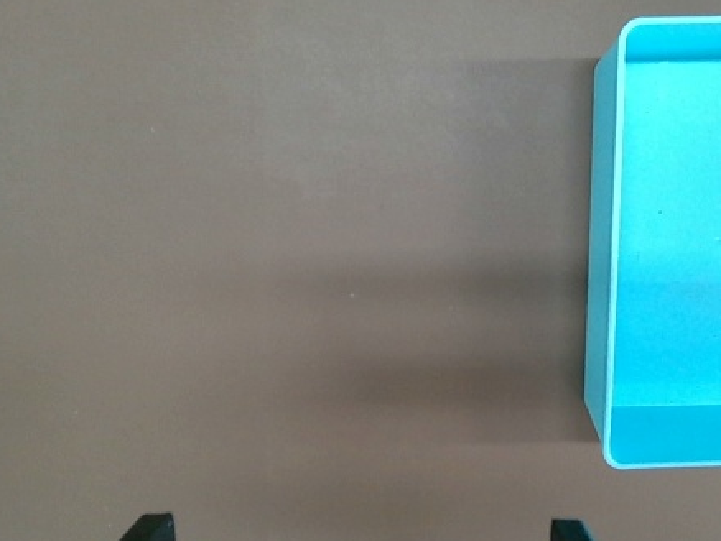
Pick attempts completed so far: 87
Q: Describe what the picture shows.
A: An empty bright blue rectangular container sits at the right edge of a bare brownish-grey surface, with two dark gripper tips showing at the bottom.
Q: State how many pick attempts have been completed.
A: 87 pick attempts have been completed.
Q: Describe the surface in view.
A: It is a plain, smooth, brownish-grey surface with a few tiny specks.
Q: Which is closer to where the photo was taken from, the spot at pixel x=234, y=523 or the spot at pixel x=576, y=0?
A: spot at pixel x=576, y=0
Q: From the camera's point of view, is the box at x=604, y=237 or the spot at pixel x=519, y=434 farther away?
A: spot at pixel x=519, y=434
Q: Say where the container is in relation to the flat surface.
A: on top of it
